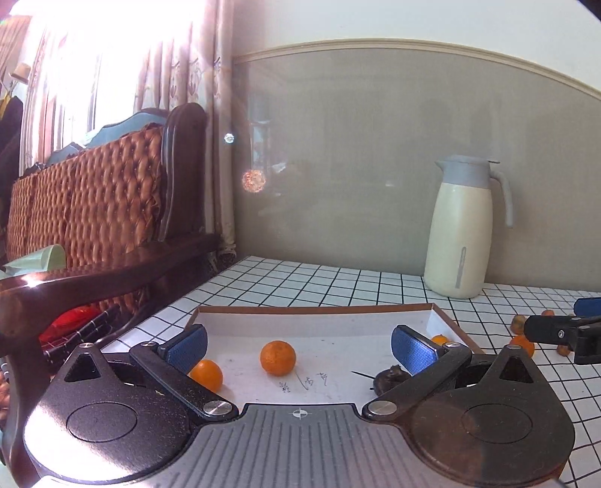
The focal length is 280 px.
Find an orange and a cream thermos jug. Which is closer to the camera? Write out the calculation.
Orange: pixel (278, 356), depth ~ 28.6 cm
Cream thermos jug: pixel (462, 219), depth ~ 44.7 cm
Comparison: 28.6 < 44.7
Closer: orange
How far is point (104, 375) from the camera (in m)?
0.06
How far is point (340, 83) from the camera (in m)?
0.57
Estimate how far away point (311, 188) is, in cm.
66.5
